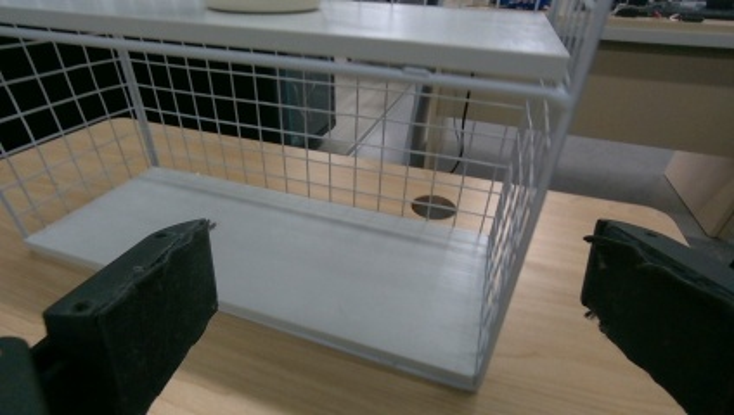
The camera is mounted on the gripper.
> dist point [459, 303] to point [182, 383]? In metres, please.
0.197 m
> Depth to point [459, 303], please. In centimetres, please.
28.3 cm
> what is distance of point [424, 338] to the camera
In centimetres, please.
25.6 cm
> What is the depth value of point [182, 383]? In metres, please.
0.241 m
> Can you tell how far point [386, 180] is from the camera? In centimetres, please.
46.3 cm
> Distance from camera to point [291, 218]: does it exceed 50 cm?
no
